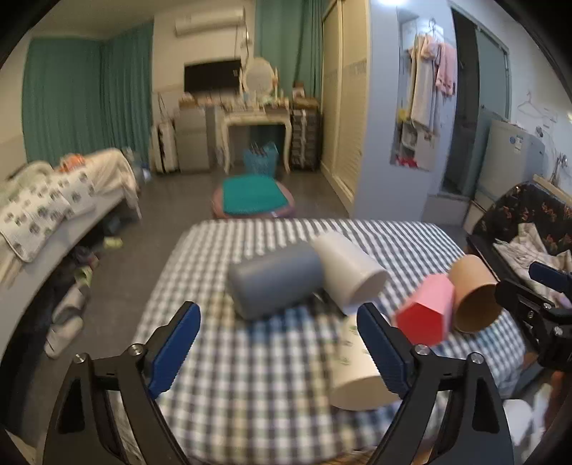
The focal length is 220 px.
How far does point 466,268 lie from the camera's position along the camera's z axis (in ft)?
0.735

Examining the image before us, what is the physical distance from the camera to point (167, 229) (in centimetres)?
140.0

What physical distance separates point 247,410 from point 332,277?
0.563 feet

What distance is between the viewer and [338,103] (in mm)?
1660

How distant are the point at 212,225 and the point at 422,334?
407 millimetres

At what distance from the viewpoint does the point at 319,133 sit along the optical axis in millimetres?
2228

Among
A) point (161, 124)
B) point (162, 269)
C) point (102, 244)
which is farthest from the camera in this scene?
point (161, 124)

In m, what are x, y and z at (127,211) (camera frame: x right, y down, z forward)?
(-1.213, -0.275, 1.454)

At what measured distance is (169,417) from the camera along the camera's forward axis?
143mm

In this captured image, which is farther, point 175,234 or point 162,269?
point 175,234

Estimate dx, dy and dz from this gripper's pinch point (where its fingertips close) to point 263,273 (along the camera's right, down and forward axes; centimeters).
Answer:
(-1.5, -0.5, 9.9)

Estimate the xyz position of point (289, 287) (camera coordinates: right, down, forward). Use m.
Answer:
(0.013, 0.046, 0.238)

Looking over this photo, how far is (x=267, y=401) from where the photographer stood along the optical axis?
0.170 m

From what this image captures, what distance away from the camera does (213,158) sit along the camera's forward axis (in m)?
2.558

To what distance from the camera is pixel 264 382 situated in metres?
0.187

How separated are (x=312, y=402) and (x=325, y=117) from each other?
261.1 centimetres

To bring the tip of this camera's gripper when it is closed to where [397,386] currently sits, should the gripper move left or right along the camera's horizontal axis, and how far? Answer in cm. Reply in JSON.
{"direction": "right", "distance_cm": 4.5}

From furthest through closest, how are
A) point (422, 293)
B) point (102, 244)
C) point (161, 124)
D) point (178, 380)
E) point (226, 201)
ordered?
point (161, 124) > point (102, 244) > point (226, 201) > point (422, 293) > point (178, 380)

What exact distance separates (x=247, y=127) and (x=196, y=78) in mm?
1005

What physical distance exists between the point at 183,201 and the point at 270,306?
1.802m

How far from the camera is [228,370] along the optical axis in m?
0.197

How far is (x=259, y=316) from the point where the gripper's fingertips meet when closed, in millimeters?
120

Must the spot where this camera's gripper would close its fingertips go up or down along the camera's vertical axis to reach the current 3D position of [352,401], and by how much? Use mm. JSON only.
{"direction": "down", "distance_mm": 98}

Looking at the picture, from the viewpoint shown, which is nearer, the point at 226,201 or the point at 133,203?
the point at 226,201

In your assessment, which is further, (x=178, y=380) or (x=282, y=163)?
(x=282, y=163)

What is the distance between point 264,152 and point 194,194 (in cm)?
78.4

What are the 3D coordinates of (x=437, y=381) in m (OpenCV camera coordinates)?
(0.054, 0.046, 0.049)
